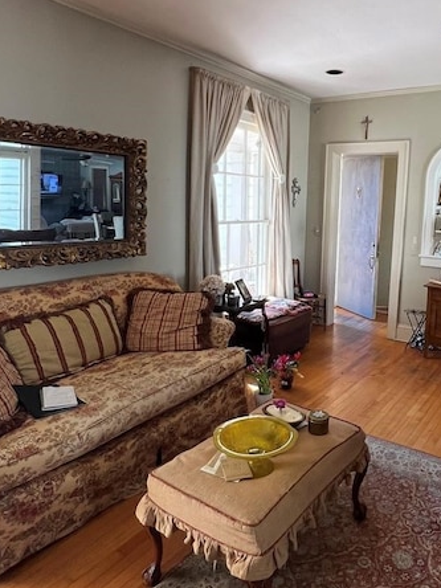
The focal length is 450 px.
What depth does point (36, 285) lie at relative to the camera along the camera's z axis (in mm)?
3036

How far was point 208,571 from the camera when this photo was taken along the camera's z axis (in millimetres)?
1986

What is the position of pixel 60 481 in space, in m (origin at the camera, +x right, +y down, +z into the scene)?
(-0.67, 0.80, 2.16)

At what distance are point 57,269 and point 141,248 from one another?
63 cm

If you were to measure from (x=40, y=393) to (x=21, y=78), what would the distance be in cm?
185

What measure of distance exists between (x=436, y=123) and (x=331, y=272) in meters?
2.07

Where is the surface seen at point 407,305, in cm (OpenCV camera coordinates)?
(214, 11, 481)

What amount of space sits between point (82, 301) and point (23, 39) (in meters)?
1.63

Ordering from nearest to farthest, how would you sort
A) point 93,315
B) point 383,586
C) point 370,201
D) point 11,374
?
1. point 383,586
2. point 11,374
3. point 93,315
4. point 370,201

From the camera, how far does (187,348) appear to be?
124 inches

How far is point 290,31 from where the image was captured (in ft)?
9.85

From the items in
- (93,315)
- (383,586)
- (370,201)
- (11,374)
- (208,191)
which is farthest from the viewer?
(370,201)

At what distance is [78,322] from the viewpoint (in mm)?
2929

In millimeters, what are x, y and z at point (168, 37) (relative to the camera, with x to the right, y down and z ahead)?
(-379, -1999, 3384)

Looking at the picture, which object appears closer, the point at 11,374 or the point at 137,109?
the point at 11,374

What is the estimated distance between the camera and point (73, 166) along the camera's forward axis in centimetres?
309

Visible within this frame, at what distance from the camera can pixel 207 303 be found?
329 cm

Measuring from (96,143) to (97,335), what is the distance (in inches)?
51.3

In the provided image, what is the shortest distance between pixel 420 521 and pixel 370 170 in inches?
176

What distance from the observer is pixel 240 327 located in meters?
4.06

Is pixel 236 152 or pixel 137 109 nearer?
pixel 137 109

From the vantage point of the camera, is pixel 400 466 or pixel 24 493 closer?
pixel 24 493

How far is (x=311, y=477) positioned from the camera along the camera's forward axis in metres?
1.76
